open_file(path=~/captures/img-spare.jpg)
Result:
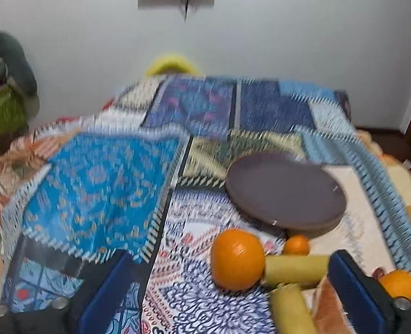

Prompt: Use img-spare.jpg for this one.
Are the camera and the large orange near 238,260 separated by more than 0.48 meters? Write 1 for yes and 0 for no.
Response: 0

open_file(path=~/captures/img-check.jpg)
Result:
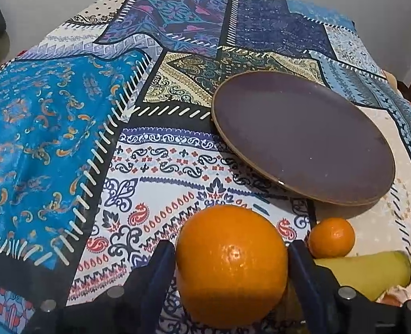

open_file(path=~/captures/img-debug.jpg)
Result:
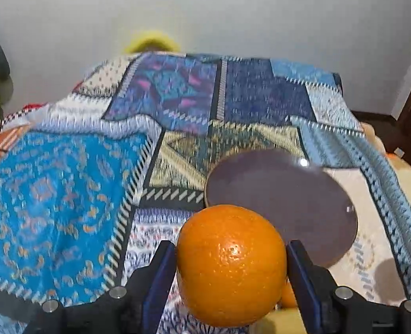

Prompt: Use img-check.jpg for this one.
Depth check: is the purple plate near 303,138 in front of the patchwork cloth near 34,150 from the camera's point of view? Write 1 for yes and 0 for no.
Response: 0

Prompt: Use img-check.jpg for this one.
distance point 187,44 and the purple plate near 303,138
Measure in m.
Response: About 0.22 meters

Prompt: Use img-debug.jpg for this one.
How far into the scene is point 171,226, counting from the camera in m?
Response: About 0.25 meters

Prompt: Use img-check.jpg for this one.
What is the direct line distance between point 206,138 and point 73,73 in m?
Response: About 0.17 meters

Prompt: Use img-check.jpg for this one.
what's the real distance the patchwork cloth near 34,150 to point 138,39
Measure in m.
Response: About 0.19 meters

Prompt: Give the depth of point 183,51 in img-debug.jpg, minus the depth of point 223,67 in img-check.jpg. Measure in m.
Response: 0.90 meters

